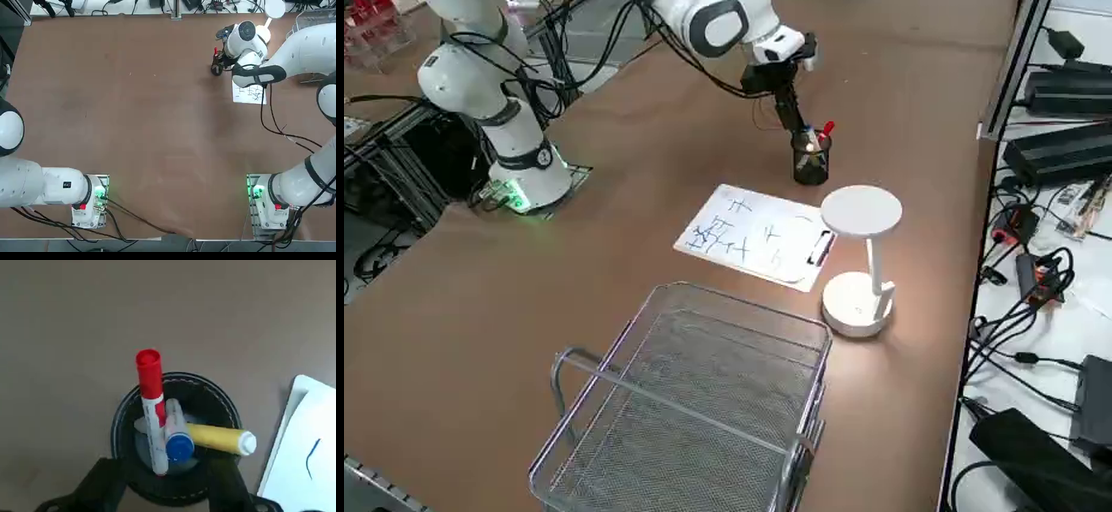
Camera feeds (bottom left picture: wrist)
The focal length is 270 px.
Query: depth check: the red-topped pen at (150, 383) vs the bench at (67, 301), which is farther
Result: the bench
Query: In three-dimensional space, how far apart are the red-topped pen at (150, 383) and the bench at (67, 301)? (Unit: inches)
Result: Close to 7.6 inches.
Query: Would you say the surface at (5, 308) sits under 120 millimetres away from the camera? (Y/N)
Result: N
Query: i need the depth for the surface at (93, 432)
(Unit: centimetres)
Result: Around 27.1 centimetres.
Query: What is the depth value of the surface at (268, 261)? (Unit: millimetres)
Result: The depth is 320 millimetres.
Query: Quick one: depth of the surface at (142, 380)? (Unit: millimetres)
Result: Somewhere near 160 millimetres.
